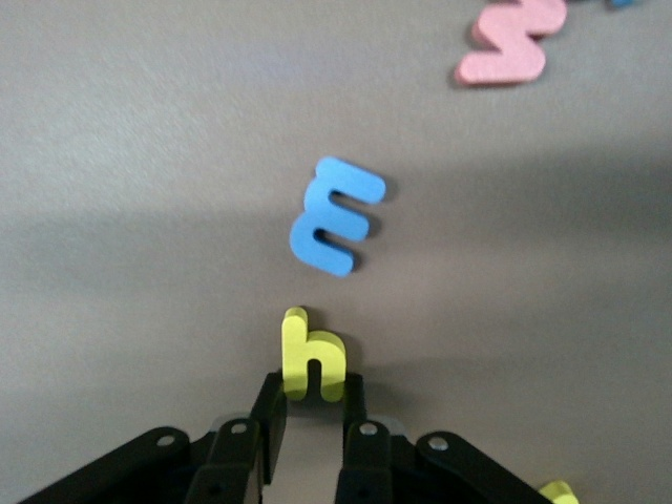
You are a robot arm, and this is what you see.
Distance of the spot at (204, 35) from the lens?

133 mm

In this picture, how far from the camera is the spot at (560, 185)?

136 mm

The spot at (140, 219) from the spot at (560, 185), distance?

148 mm

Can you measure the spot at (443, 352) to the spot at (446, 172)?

66 mm

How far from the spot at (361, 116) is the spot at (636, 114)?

88 mm

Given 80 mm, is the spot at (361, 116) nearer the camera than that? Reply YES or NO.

NO

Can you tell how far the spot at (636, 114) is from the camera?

130 mm

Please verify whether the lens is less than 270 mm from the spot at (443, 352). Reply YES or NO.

YES

